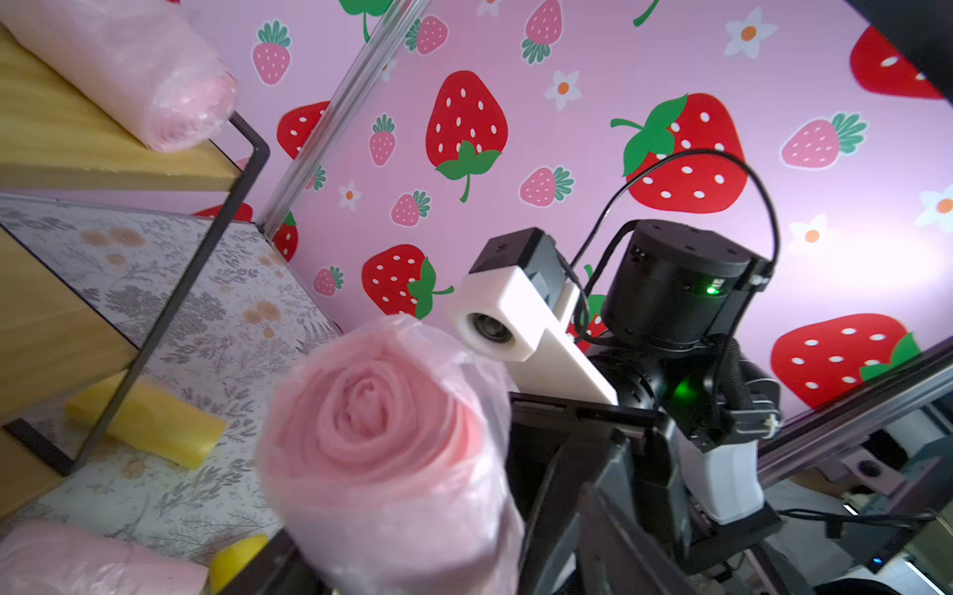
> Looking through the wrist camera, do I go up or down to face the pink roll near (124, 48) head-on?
Up.
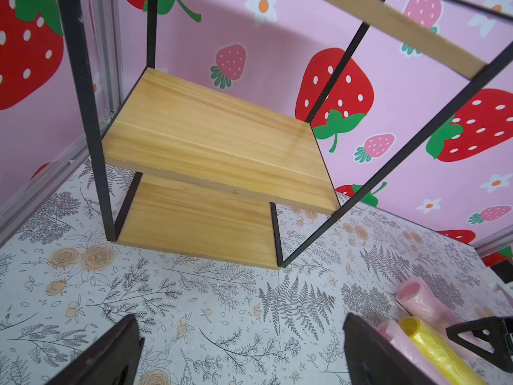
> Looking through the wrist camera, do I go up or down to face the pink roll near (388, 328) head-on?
Down.
